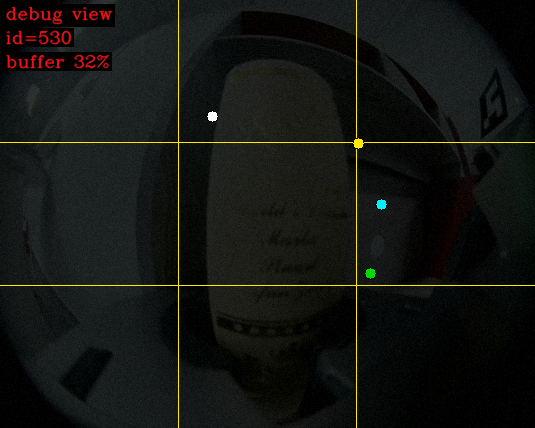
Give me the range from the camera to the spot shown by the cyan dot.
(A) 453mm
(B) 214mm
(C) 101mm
B
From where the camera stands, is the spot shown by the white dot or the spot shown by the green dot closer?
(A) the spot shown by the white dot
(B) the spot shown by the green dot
A
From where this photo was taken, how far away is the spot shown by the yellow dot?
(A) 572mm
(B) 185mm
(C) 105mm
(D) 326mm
B
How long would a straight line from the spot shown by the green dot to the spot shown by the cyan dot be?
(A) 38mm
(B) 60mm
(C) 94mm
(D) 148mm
D
